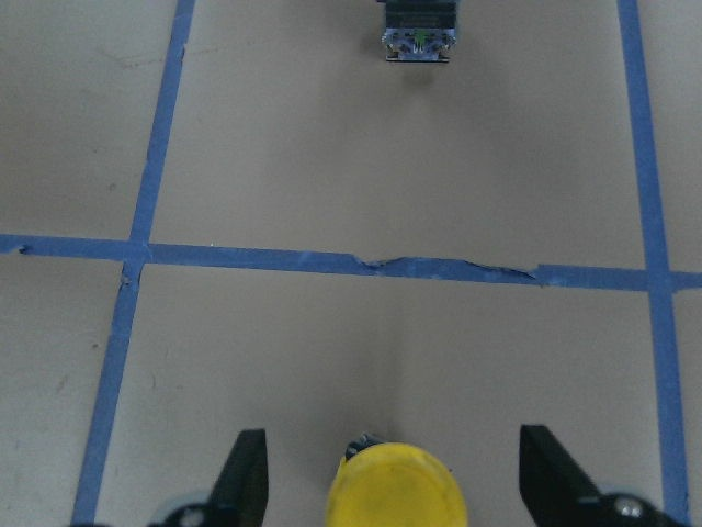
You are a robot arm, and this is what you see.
The straight-line distance between the gripper tips and the yellow button is 3 cm.
